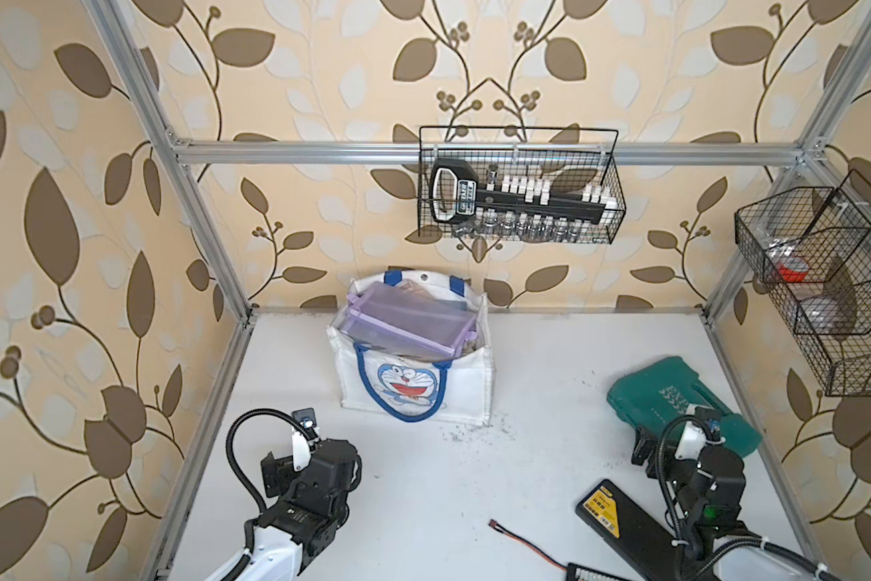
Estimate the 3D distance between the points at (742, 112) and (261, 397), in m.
1.10
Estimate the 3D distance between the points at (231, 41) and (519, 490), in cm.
92.6
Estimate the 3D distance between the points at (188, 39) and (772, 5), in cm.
93.7
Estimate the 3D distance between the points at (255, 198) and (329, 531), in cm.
72.5
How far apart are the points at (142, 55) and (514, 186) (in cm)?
66.2
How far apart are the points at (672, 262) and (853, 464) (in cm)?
53.9
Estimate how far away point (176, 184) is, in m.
0.97
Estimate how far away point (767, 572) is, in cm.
54.3
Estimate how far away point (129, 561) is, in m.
0.85
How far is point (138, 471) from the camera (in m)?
0.87
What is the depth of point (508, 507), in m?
0.92
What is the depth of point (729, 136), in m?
0.93
